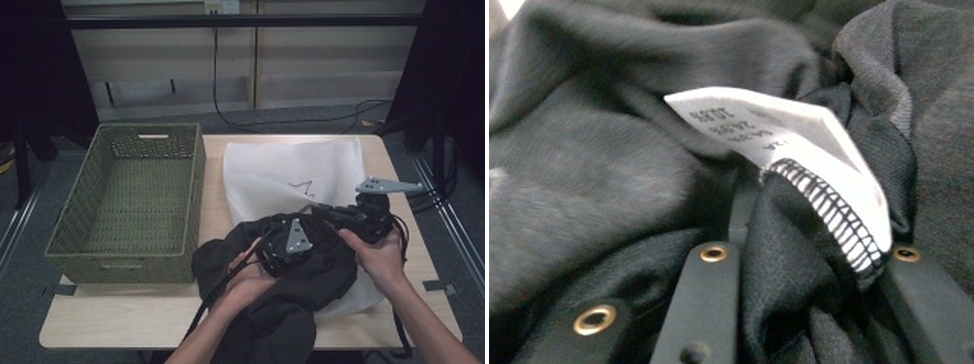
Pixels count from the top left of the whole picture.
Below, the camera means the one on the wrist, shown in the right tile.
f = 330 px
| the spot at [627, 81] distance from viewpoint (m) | 0.11 |
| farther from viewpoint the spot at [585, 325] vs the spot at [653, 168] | spot at [653, 168] |
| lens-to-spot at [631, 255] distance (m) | 0.09 |
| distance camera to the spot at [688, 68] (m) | 0.11 |
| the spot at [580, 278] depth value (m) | 0.09 |
